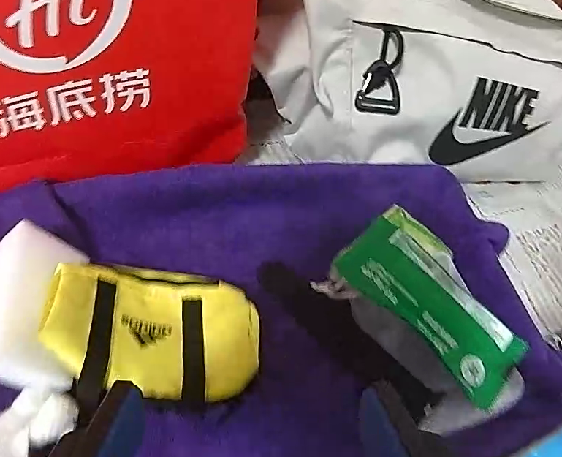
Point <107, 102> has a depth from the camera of 24.4 centimetres.
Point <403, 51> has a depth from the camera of 29.3 centimetres.
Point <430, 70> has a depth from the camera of 29.8 centimetres.
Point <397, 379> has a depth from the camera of 23.7 centimetres.
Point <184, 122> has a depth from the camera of 27.7 centimetres.
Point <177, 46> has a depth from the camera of 23.5 centimetres.
